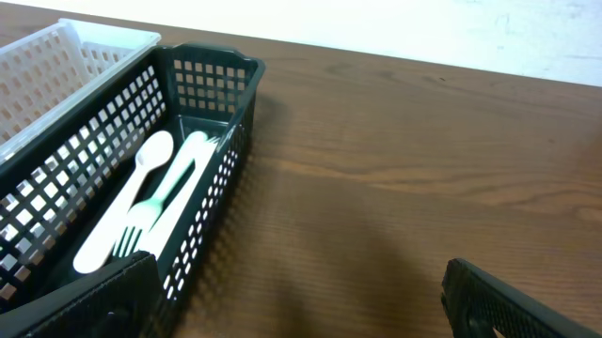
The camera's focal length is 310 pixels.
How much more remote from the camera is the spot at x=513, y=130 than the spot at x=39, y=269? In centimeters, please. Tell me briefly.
21.1 cm more distance.

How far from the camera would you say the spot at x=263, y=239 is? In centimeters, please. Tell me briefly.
26.7 cm from the camera.

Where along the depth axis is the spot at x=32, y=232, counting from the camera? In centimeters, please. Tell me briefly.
Estimated at 20.7 cm.

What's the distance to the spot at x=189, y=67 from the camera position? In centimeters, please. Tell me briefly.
Around 35.3 cm.

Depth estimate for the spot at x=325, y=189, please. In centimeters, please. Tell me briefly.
Maybe 31.6 cm.

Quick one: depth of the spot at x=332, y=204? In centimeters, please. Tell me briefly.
30.3 cm, roughly.

